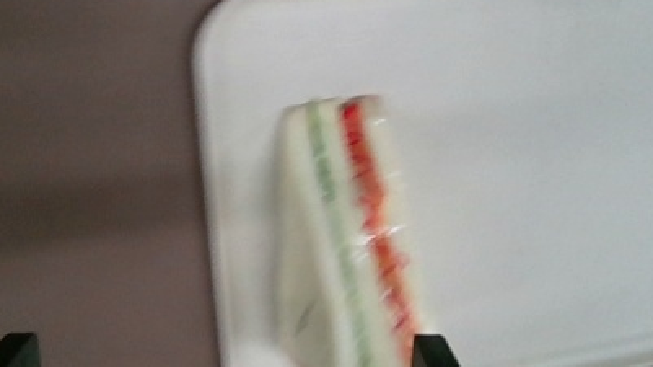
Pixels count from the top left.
- Would you say the sandwich is less than 0.087 m from the gripper's fingertips?
1. No
2. Yes
- 1
- Estimate the straight-line distance from the gripper tips to the cream tray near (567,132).
1. 0.129 m
2. 0.062 m
3. 0.267 m
- 3
